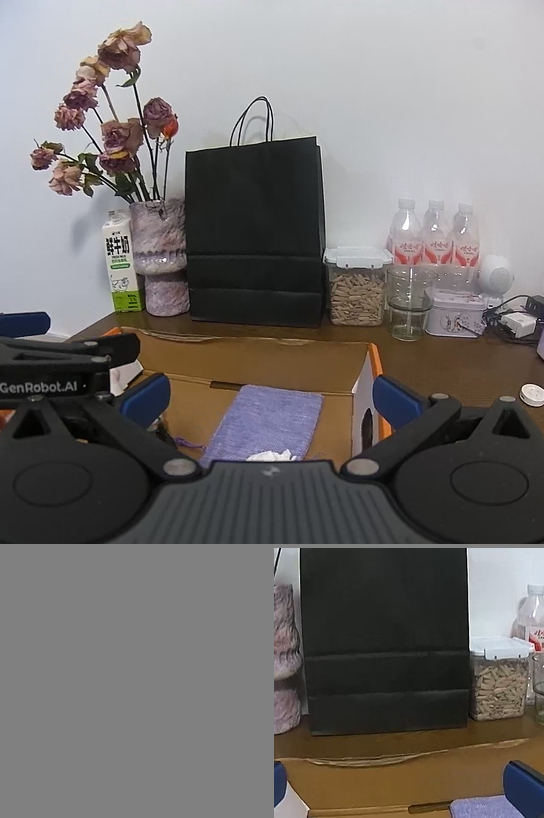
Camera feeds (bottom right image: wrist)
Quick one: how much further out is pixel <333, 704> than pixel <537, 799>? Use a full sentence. Compared with pixel <537, 799>, pixel <333, 704> is farther from the lens by 41.3 cm.
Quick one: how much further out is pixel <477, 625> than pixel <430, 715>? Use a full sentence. Compared with pixel <430, 715>, pixel <477, 625> is farther from the lens by 9.2 cm.
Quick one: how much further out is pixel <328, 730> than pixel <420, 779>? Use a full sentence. Compared with pixel <420, 779>, pixel <328, 730> is farther from the lens by 19.5 cm.
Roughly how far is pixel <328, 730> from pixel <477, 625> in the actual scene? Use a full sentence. The distance of pixel <328, 730> from pixel <477, 625> is about 33.4 cm.
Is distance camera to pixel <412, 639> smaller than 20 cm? No
